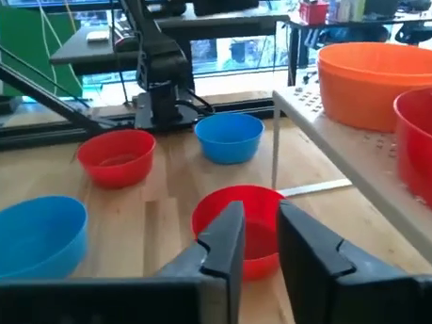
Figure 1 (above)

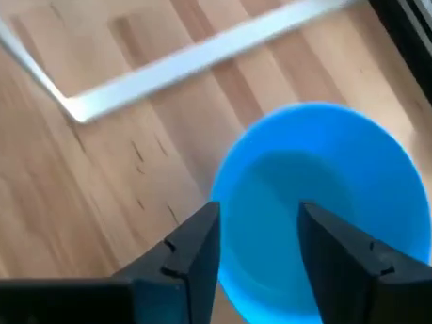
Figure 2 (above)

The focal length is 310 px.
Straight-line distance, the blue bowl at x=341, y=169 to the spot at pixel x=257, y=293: 88 millimeters.
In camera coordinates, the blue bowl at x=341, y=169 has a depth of 180 millimeters.
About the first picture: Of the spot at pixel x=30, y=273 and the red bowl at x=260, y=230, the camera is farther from the red bowl at x=260, y=230.
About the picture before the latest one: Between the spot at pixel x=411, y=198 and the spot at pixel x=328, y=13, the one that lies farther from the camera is the spot at pixel x=328, y=13.
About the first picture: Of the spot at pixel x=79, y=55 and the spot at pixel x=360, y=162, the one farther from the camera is the spot at pixel x=79, y=55.
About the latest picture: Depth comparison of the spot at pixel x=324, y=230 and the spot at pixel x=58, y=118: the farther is the spot at pixel x=58, y=118.
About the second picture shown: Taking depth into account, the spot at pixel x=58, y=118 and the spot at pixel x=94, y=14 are 68 millimeters apart.
